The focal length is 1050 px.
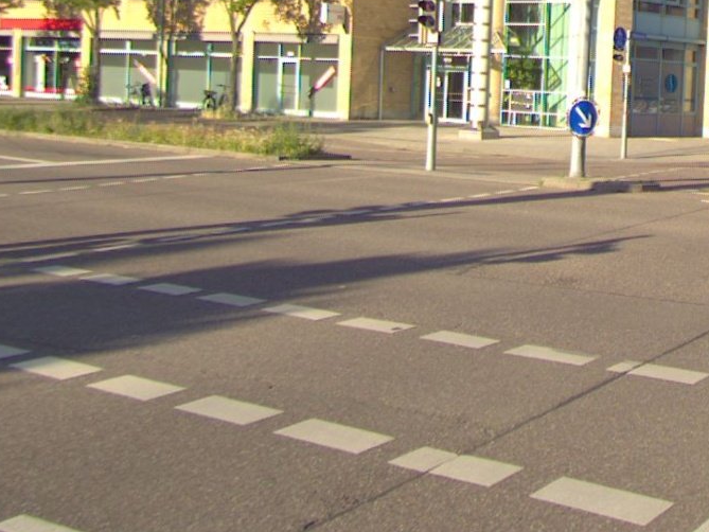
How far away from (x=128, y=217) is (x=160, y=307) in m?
4.93

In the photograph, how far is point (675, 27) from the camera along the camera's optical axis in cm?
3727

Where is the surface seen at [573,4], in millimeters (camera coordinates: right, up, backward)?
(8266, 9572, -39223)

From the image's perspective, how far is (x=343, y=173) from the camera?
18.2 m

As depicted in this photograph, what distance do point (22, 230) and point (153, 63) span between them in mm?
45809

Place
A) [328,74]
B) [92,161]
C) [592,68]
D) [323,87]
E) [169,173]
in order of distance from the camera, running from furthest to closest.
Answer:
[328,74] > [323,87] > [592,68] > [92,161] > [169,173]

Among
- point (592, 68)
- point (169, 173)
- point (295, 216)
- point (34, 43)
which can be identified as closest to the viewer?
point (295, 216)

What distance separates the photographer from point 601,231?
448 inches

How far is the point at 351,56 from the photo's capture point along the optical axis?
42.1 meters

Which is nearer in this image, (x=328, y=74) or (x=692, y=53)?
(x=692, y=53)

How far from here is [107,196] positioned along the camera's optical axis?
1469 cm

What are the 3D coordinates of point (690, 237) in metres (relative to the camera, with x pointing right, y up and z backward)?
(3.53, 0.24, -10.81)

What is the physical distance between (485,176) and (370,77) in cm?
2591

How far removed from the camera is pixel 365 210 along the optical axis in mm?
13329

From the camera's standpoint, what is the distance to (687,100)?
125ft

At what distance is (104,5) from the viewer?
46242mm

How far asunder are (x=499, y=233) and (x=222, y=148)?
1190cm

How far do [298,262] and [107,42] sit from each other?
154 feet

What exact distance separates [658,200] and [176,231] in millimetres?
6734

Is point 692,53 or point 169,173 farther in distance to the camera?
point 692,53

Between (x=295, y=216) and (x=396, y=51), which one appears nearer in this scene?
(x=295, y=216)

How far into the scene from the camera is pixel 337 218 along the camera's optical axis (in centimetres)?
1244

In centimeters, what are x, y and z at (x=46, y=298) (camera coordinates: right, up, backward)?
(-212, -18, -831)
